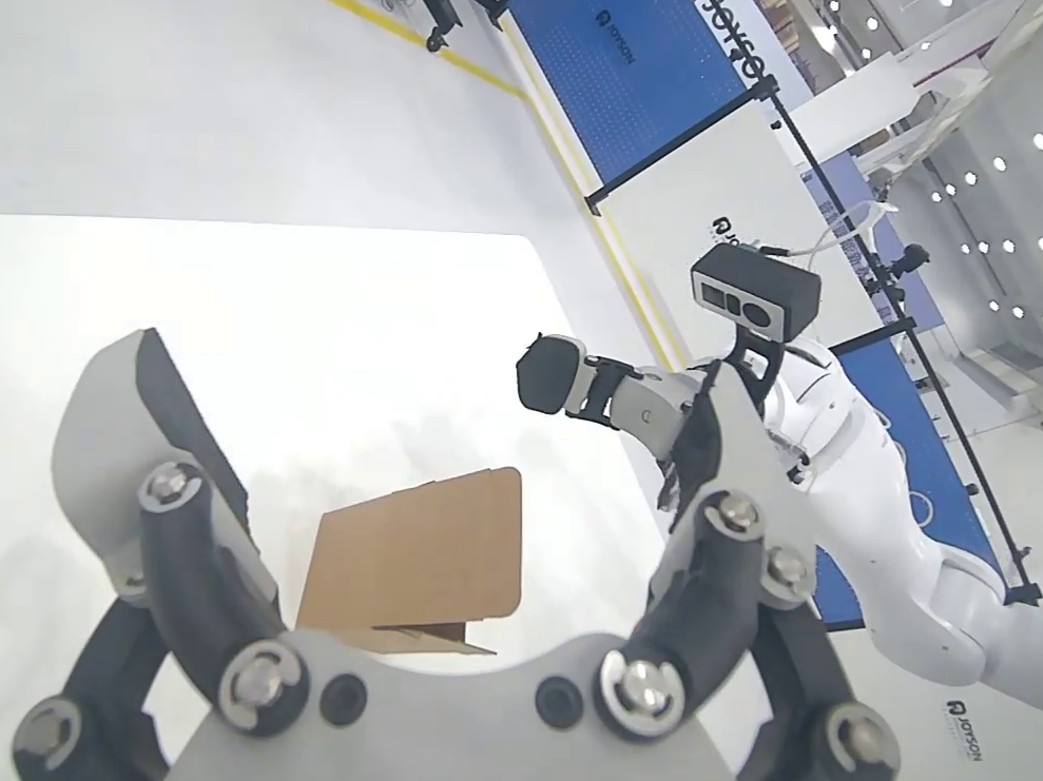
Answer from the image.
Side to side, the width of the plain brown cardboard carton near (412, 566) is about 91 mm.
